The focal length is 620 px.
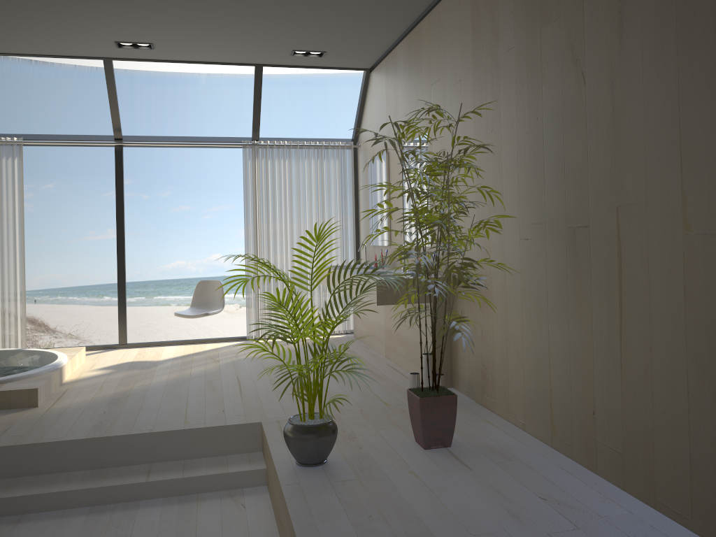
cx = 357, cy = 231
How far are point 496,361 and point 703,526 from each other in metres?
1.58

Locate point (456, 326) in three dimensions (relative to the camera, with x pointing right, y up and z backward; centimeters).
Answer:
(47, -45, -295)

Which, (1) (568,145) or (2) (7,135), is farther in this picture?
(2) (7,135)

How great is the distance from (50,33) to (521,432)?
4.56 metres

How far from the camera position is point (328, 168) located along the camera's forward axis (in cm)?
666

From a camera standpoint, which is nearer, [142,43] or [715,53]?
[715,53]

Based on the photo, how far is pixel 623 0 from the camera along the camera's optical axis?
248 cm

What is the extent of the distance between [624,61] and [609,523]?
1770 mm

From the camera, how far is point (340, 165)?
667 centimetres

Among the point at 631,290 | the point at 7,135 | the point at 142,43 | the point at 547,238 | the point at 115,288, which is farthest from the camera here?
the point at 115,288

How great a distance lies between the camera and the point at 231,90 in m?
16.6

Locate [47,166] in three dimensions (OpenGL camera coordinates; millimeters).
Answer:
(-7567, 1590, -15070)

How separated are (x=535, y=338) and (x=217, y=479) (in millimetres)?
1834

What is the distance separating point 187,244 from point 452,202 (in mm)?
13990

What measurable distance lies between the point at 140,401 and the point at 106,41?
118 inches

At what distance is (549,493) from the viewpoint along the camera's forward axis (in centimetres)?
253

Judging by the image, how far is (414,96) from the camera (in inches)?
195

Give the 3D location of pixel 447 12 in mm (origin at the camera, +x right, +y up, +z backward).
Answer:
(614, 1510, -4265)

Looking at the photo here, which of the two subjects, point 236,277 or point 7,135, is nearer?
point 7,135

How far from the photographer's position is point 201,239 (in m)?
16.4

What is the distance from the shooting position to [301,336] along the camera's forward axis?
2815 millimetres

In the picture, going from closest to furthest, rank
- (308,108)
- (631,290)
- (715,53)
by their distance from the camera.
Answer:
(715,53)
(631,290)
(308,108)

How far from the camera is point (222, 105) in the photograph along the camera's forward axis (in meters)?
16.6
